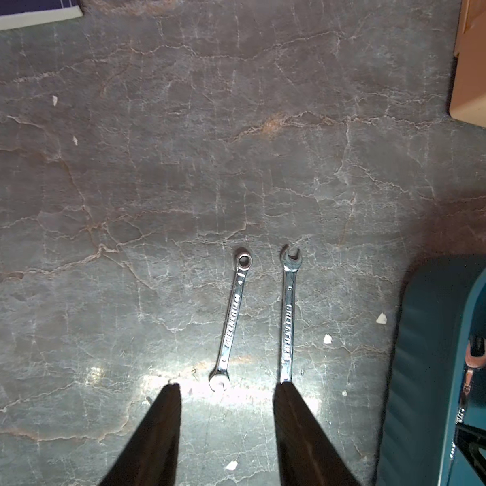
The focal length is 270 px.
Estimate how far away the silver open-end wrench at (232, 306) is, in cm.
19.2
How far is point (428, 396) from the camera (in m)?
0.174
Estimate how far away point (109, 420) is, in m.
0.198
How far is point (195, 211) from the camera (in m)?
0.205
